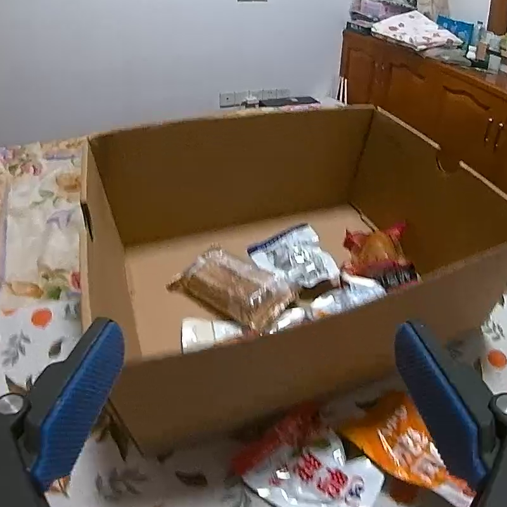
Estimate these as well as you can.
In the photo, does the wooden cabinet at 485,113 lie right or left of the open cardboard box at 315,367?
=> Right
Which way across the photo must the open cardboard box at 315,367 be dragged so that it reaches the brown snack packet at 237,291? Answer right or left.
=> Left
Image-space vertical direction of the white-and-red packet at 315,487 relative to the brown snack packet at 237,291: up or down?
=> Down
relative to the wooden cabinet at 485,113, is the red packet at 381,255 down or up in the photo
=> Down
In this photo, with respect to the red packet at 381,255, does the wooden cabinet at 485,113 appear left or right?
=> Right
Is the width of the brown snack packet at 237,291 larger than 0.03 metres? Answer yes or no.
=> Yes
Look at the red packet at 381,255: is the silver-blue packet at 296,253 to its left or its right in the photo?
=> Left
